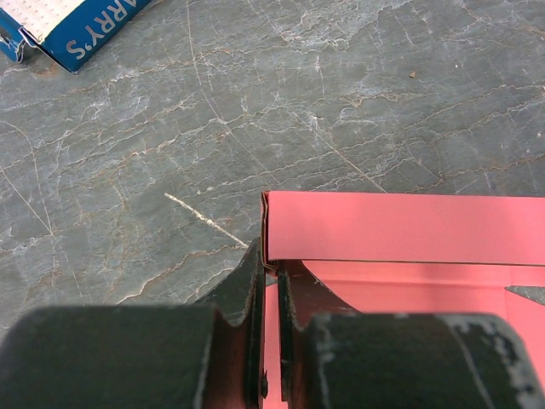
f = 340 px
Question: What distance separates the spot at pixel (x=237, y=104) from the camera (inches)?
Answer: ~8.5 inches.

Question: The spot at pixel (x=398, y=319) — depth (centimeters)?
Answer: ~3.3 centimeters.

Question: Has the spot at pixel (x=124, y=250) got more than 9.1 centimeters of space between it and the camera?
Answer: Yes.

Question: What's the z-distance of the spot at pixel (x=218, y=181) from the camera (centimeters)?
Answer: ~20.3 centimeters.

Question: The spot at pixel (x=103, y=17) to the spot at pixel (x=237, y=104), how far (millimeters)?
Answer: ~108 millimeters.

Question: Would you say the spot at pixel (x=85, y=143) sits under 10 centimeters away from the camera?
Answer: No.

